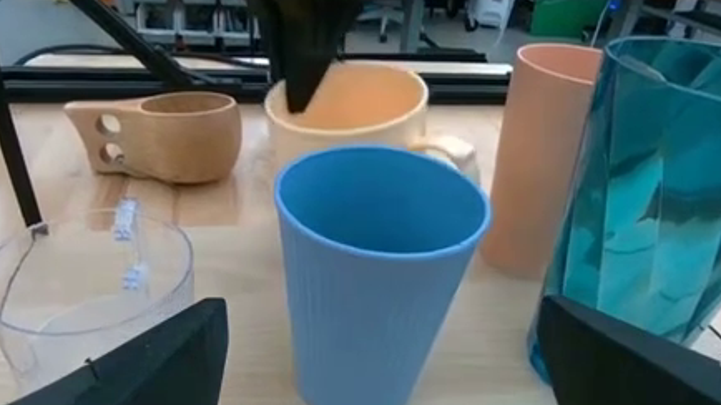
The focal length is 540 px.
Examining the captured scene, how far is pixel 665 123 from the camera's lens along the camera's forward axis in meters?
0.187

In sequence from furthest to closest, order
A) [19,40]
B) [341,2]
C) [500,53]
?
[500,53] → [19,40] → [341,2]

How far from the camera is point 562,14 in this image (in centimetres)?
377.5

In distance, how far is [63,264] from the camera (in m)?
0.214

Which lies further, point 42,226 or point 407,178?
point 407,178

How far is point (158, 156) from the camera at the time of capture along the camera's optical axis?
46.1 cm

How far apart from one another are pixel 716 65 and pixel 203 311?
24.7cm

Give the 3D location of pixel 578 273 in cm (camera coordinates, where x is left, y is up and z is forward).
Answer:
(-9.5, -3.1, 23.8)

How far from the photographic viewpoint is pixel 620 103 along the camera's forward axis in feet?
0.658

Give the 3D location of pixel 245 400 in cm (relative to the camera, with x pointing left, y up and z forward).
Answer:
(5.4, -9.2, 24.3)

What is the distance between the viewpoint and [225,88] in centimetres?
65.6

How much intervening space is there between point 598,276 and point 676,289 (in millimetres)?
28

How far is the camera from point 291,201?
21.7 cm

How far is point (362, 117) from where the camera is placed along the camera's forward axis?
0.334m

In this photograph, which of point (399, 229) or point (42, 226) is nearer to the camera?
point (42, 226)

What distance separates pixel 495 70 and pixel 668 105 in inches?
26.27

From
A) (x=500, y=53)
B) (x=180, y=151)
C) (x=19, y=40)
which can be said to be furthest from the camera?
(x=500, y=53)

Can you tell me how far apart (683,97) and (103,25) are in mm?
584

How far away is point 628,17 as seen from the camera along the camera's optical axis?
3.169m

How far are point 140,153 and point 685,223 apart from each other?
0.414 meters

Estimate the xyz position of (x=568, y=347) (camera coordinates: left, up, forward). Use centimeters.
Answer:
(-3.6, -2.5, 9.5)

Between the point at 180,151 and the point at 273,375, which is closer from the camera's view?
the point at 273,375

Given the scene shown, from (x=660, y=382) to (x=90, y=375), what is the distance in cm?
7.6
